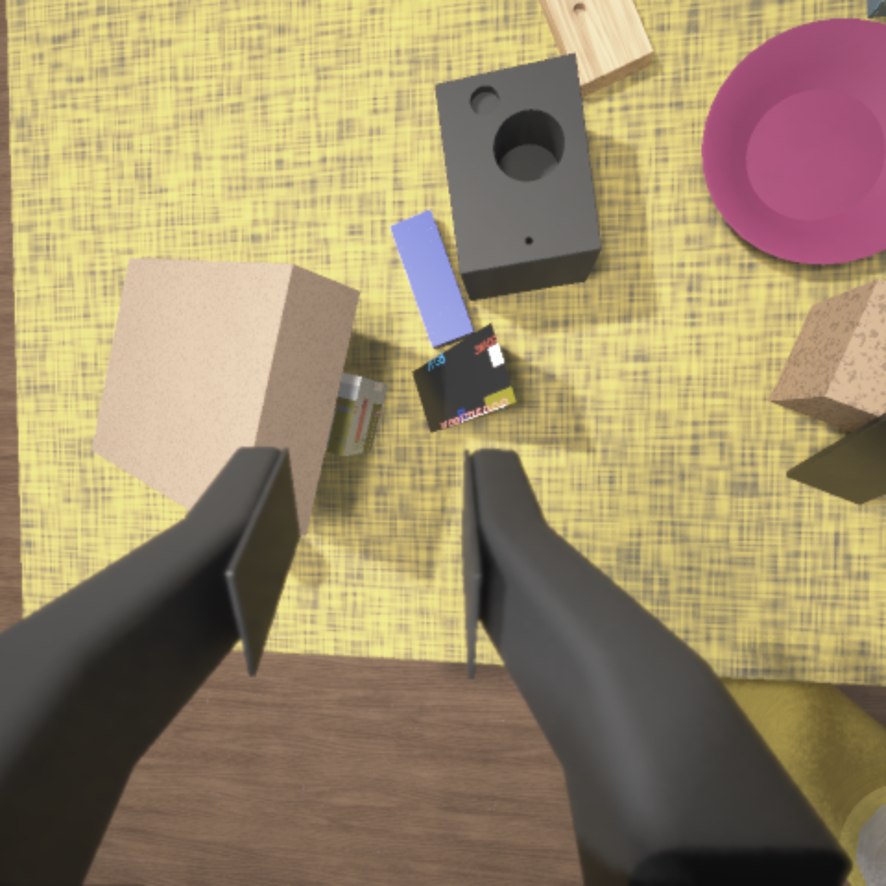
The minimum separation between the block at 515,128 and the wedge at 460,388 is 0.031 m.
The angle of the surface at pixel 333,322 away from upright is 32 degrees.
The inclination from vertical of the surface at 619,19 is 90 degrees.
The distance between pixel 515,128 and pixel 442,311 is 0.114 m.
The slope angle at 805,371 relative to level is 90 degrees.
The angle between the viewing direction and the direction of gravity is 7 degrees.
